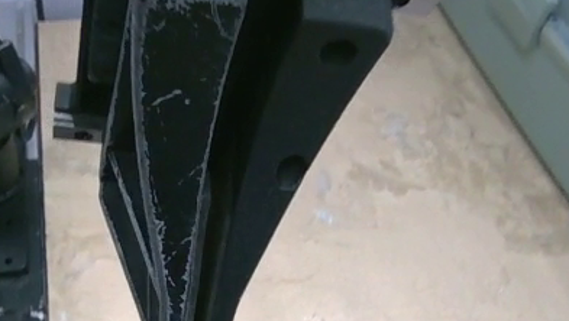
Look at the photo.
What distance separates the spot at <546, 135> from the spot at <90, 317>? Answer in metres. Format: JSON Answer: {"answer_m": 0.468}
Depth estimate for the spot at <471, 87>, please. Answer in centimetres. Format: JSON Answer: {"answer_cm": 74.9}
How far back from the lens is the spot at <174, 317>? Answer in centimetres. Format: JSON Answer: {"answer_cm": 16.0}
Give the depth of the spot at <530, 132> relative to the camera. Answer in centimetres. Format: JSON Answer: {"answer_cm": 68.4}
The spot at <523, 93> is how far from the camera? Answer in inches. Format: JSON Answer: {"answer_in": 27.1}
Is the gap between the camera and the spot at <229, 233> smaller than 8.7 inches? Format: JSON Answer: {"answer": true}
